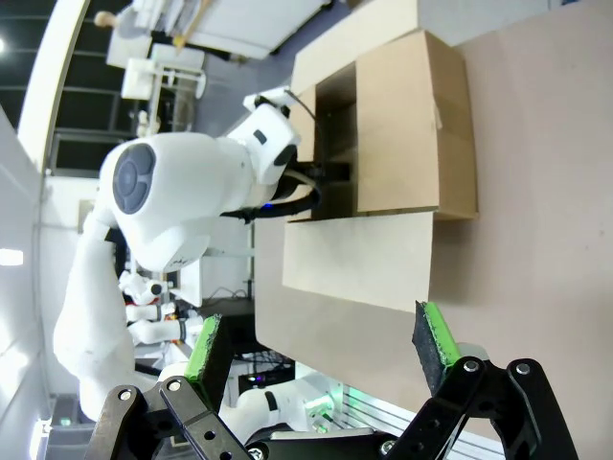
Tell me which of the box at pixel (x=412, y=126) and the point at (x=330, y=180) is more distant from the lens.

The point at (x=330, y=180).

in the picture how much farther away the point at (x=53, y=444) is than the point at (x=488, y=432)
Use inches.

Approximately 102.9 inches.

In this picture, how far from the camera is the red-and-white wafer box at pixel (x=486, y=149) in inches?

Not found.

